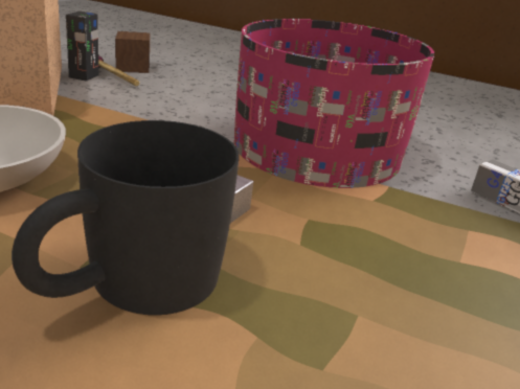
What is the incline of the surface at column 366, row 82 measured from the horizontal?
approx. 90°

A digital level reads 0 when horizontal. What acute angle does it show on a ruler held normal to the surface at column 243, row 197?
approx. 0°

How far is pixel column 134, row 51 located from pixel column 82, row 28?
approx. 0.07 m

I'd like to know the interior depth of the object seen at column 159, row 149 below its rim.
approx. 0.06 m

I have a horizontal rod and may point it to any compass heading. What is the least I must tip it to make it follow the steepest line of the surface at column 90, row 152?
approx. 89°

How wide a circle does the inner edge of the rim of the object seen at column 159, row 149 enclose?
approx. 0.07 m

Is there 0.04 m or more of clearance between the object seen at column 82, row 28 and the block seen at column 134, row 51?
no

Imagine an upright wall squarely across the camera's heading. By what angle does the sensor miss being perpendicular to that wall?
approx. 61°

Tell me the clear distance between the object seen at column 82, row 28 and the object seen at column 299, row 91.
approx. 0.18 m

